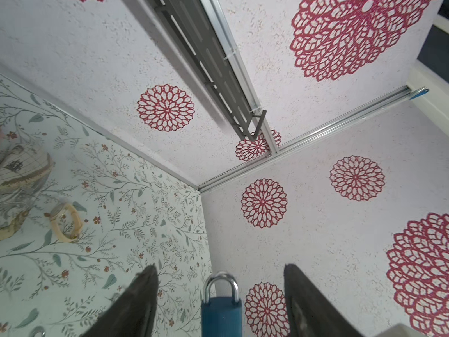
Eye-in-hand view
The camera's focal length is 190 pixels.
Does reaching the beige watch @ (62, 207) with the camera take a longer move than reaching the blue padlock @ (221, 309)?
Yes
Seen from behind a backlit sign showing this photo, does the blue padlock @ (221, 309) appear to the left or right of the beige watch @ (62, 207)?
Left
If a robot asked for the rightmost of the blue padlock @ (221, 309) and the beige watch @ (62, 207) picked the blue padlock @ (221, 309), did it make a mistake?
No
With equal real widths, which would appear wider in the image: the blue padlock @ (221, 309) or the beige watch @ (62, 207)?
The blue padlock
